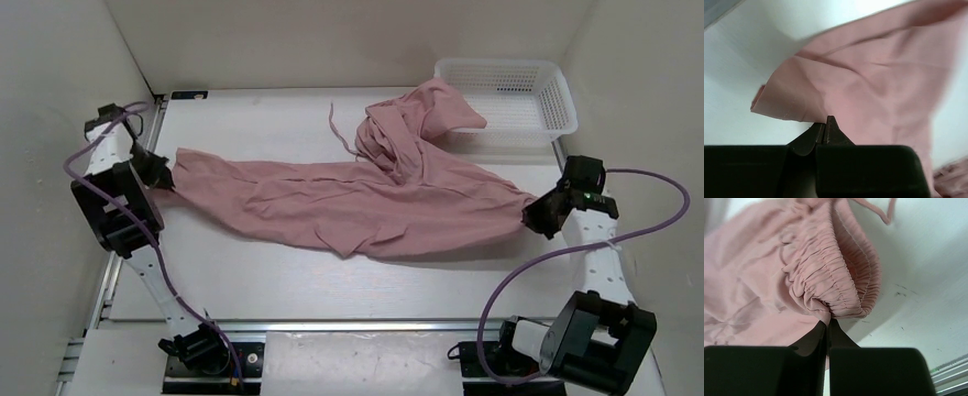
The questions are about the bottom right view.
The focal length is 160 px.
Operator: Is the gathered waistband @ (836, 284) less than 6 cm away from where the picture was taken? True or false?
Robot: False
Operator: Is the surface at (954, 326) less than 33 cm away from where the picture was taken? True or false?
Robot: True
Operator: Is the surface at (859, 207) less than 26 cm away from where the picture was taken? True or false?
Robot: True
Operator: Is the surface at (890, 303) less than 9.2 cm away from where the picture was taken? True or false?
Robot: False
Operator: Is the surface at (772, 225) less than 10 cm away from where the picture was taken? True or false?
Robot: False
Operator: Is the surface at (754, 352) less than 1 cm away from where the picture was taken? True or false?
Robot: False
